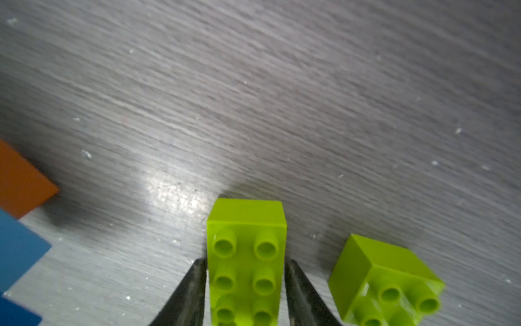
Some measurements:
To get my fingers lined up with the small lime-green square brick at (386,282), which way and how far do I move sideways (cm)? 4.8 cm right or so.
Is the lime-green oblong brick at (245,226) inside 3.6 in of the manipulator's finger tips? Yes
